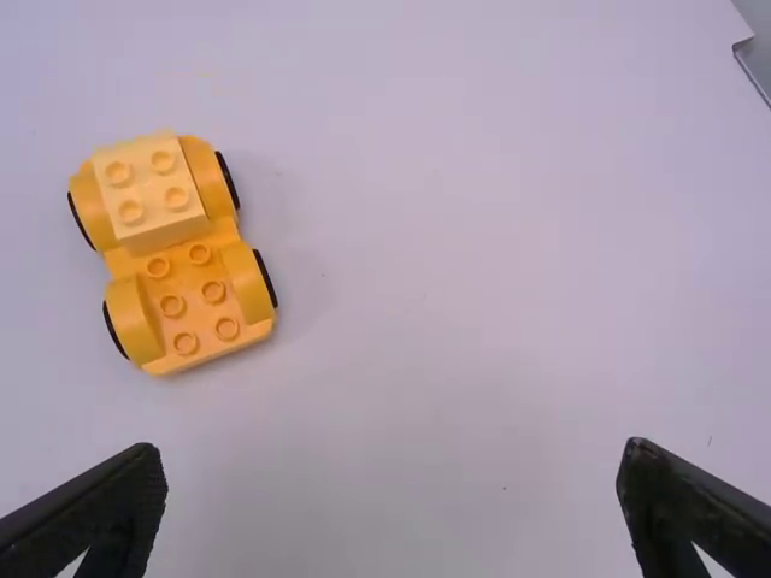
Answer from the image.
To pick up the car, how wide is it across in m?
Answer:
Width-wise, the car comes in at 0.050 m.
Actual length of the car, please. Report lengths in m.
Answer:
The overall length of the car works out to 0.087 m.
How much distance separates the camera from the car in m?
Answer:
From where the picture was taken, the car is about 0.182 m away.
